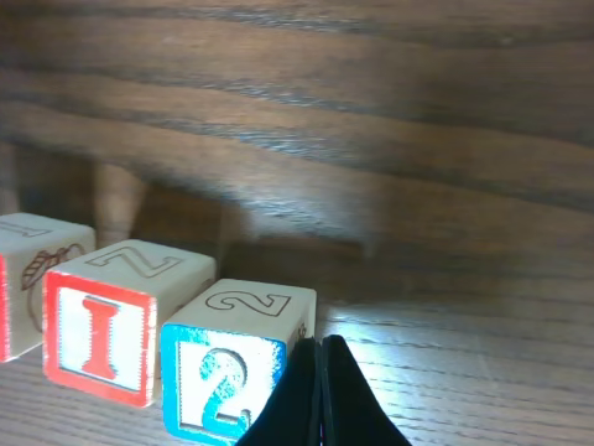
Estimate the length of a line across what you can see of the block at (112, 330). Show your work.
True size ~ 4.0 cm
Edges: (93, 394), (140, 242)
Size in pixels = sqrt((140 - 93)**2 + (394 - 242)**2) = 159 px
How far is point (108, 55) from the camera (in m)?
0.112
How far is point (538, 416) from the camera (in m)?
0.105
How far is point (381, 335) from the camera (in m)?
0.110
